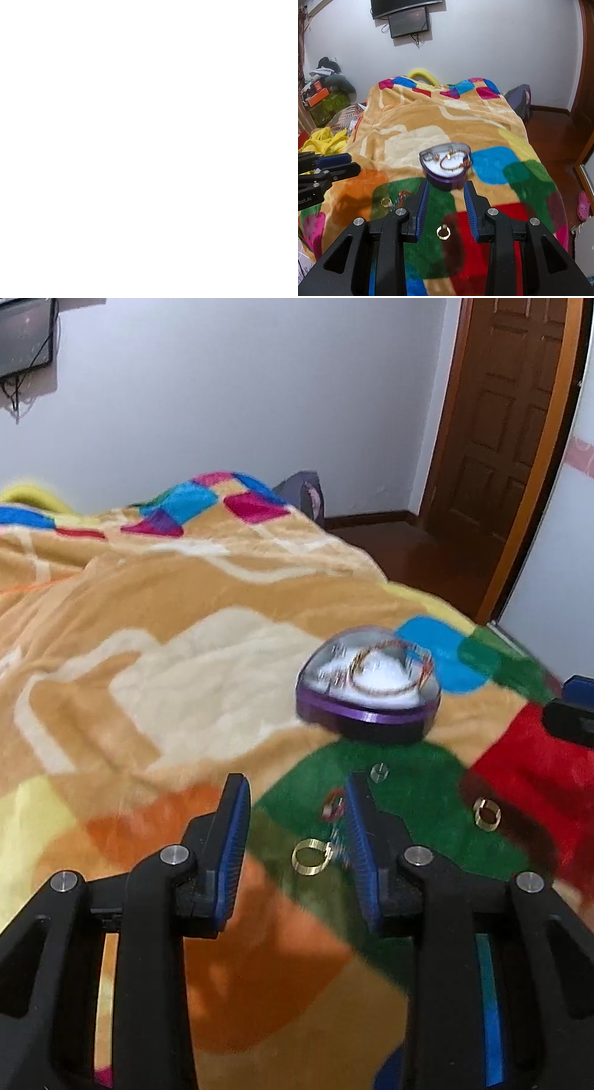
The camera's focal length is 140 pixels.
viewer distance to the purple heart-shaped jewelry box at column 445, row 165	25.9 centimetres
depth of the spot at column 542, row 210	17.8 centimetres
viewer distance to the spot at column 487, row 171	25.4 centimetres
